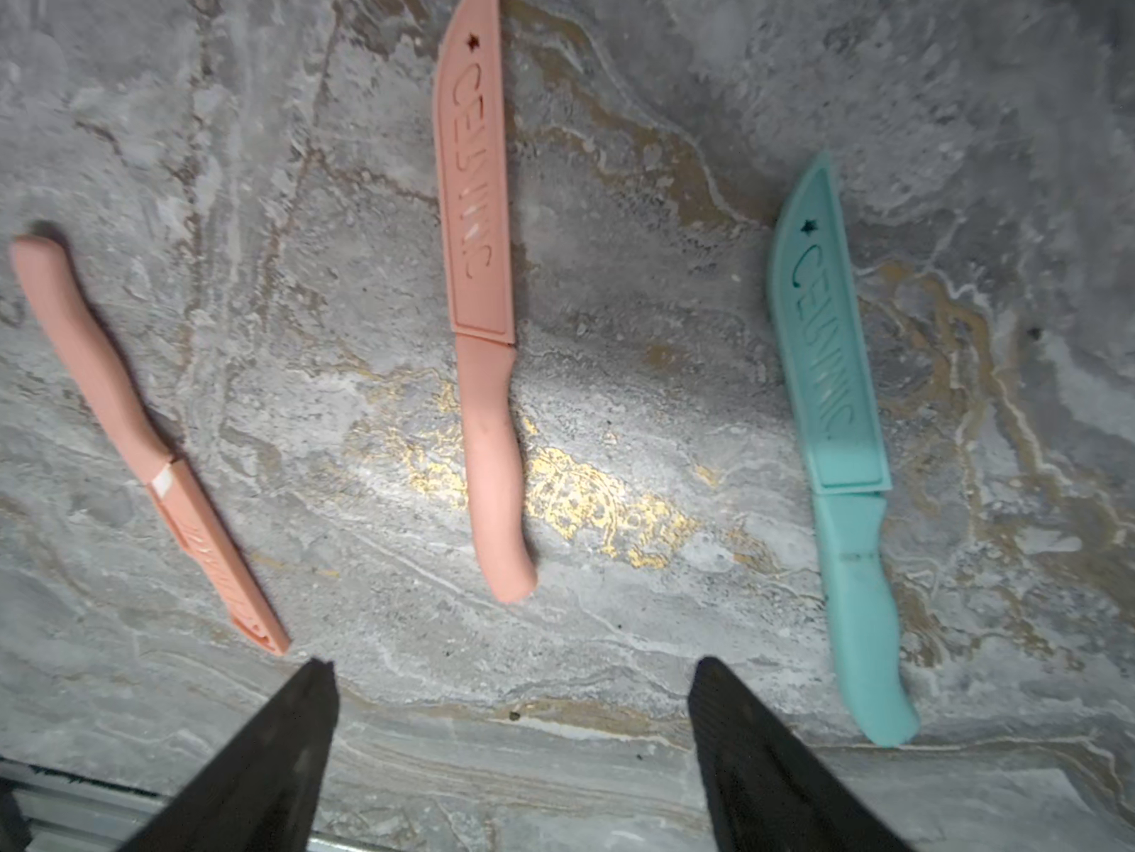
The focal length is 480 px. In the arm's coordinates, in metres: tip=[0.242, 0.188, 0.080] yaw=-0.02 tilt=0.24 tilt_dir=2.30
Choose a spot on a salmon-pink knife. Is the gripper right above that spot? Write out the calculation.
Salmon-pink knife: at (467, 96)
Where the gripper would land: (554, 512)
Error right in the picture ≈ -0.025 m
Error up in the picture ≈ 0.116 m
Picture right, in the arm's axes = (cos(yaw), sin(yaw)) = (cos(-0.02), sin(-0.02)) = (1.000, -0.020)
Picture up, in the arm's axes = (-sin(yaw), cos(yaw)) = (0.020, 1.000)
Move = error right × picture right + error up × picture up = -0.025 × (1.000, -0.020) + 0.116 × (0.020, 1.000) = (-0.023, 0.117) m
Target = tip + move = (0.242, 0.188) + (-0.023, 0.117) = (0.219, 0.305) m
Distance to move = √((-0.023)² + 0.117²) = 0.119 m
Lined up (within 0.02 m)? 0.119 ≥ 0.02, so no
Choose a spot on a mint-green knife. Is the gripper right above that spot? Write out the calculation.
Mint-green knife: at (813, 303)
Where the gripper would land: (554, 512)
Error right in the picture ≈ 0.068 m
Error up in the picture ≈ 0.067 m
Picture right, in the arm's axes = (cos(yaw), sin(yaw)) = (cos(-0.02), sin(-0.02)) = (1.000, -0.020)
Picture up, in the arm's axes = (-sin(yaw), cos(yaw)) = (0.020, 1.000)
Move = error right × picture right + error up × picture up = 0.068 × (1.000, -0.020) + 0.067 × (0.020, 1.000) = (0.069, 0.066) m
Target = tip + move = (0.242, 0.188) + (0.069, 0.066) = (0.311, 0.254) m
Distance to move = √(0.069² + 0.066²) = 0.095 m
Lined up (within 0.02 m)? 0.095 ≥ 0.02, so no
